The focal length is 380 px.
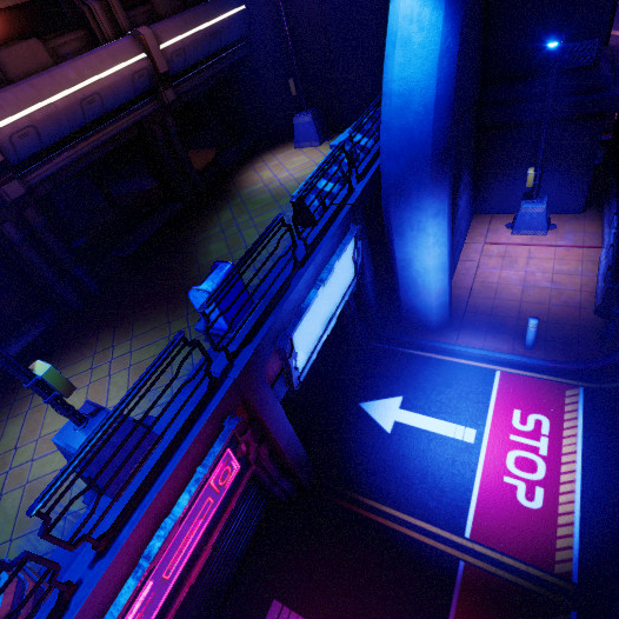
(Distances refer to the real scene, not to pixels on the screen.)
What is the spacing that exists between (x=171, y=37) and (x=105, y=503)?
11215 mm

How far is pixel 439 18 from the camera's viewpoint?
7722 millimetres

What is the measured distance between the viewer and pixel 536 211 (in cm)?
1319

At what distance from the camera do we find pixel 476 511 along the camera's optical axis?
8.20 meters

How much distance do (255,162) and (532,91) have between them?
9.00 meters

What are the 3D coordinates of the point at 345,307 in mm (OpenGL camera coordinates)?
(996, 51, -11039)

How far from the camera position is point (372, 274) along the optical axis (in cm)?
1090

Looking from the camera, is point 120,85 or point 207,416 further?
point 120,85

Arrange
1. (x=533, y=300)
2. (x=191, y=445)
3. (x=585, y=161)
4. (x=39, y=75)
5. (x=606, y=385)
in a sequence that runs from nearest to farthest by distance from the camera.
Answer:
1. (x=191, y=445)
2. (x=39, y=75)
3. (x=606, y=385)
4. (x=533, y=300)
5. (x=585, y=161)

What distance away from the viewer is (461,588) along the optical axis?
733 centimetres

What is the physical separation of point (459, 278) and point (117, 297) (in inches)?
419

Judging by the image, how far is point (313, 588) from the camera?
7.81 meters

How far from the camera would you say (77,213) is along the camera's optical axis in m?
9.55

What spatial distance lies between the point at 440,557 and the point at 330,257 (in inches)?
258

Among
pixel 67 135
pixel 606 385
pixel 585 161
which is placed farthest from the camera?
pixel 585 161

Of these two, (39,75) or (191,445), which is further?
(39,75)

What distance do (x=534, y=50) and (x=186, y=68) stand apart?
33.6 ft

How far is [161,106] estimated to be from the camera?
10.3 meters

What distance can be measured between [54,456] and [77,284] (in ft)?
15.6

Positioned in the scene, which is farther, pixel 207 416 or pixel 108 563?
pixel 207 416

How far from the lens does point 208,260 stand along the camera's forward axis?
31.3ft

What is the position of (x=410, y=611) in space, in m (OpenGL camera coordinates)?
(1.87, -5.71, -7.24)

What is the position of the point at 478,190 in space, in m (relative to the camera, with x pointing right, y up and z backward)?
(6.28, 4.49, -14.69)
